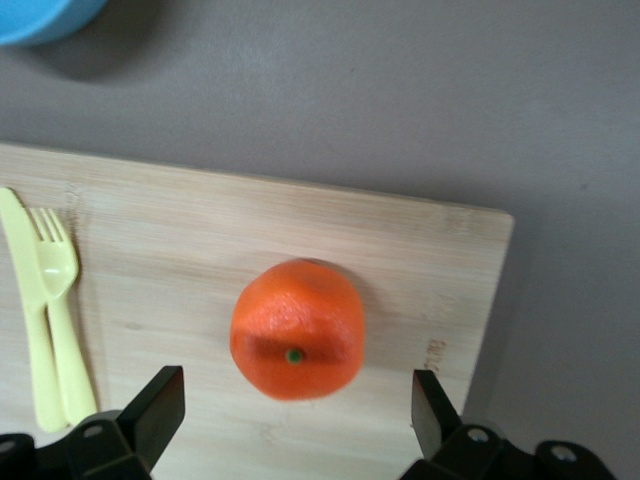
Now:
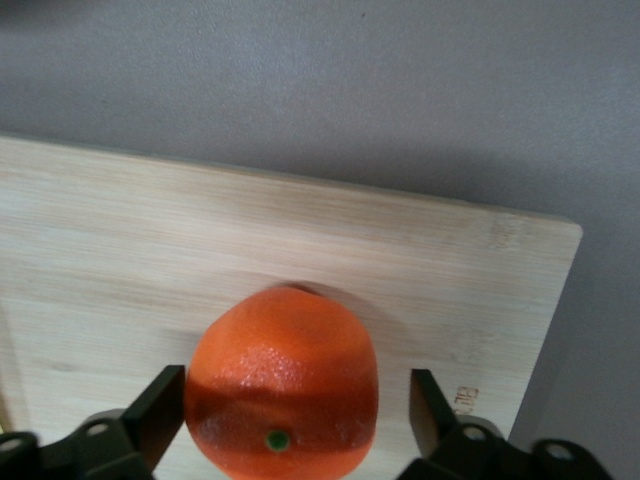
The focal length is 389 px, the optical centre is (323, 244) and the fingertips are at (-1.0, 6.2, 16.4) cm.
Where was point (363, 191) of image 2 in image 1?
[354, 192]
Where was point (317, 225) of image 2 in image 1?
[321, 217]
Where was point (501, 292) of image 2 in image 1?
[457, 266]
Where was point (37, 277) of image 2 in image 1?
[119, 257]
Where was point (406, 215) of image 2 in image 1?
[385, 209]
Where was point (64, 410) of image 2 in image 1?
[132, 361]
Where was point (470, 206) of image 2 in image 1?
[430, 202]
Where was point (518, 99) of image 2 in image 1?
[465, 127]
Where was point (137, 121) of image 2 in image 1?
[193, 145]
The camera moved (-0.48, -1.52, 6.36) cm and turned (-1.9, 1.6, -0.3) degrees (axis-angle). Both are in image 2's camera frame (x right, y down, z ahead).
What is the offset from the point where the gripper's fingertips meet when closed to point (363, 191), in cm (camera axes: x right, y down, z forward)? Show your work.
In image 1: (354, 192)
Lens distortion: small
Corrected for the turn = (354, 192) rotated by (1.9, -1.6, 0.3) degrees = (344, 179)
Disparity in x = 344 − 363 = -19 px
Pixels from centre = 344 − 323 = 21 px
Depth = (focal length × move right − pixels from centre × move ahead) ÷ disparity = (389 × (-0.48) − 21 × 6.36) ÷ (-19) = (-186.72 − 133.56) ÷ (-19) = -320.28 ÷ (-19) = 16.9 cm
Right of the camera = (x − centre x) × depth ÷ focal length = (363 − 323) × 16.9 ÷ 389 = 1.7 cm
Down from the camera = (y − centre y) × depth ÷ focal length = (191 − 244) × 16.9 ÷ 389 = -2.3 cm
Offset = (right, down, depth) − fingertips = (1.7, -2.3, 16.9) − (-1.0, 6.2, 16.4) = (2.7, -8.5, 0.5) cm
Between the fingers? no
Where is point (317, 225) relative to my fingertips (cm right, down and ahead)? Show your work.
In image 1: (321, 217)
Lens distortion: small
Corrected for the turn = (321, 217) rotated by (1.9, -1.6, 0.3) degrees = (310, 204)
Disparity in y = 204 − 225 = -21 px
Pixels from centre = 204 − 244 = -40 px
Depth = (focal length × move down − pixels from centre × move ahead) ÷ disparity = (389 × (-1.52) − (-40) × 6.36) ÷ (-21) = (-591.28 − (-254.4)) ÷ (-21) = -336.88 ÷ (-21) = 16.0 cm
Right of the camera = (x − centre x) × depth ÷ focal length = (317 − 323) × 16.0 ÷ 389 = -0.2 cm
Down from the camera = (y − centre y) × depth ÷ focal length = (225 − 244) × 16.0 ÷ 389 = -0.8 cm
Offset = (right, down, depth) − fingertips = (-0.2, -0.8, 16.0) − (-1.0, 6.2, 16.4) = (0.8, -7.0, -0.4) cm
Between the fingers? no
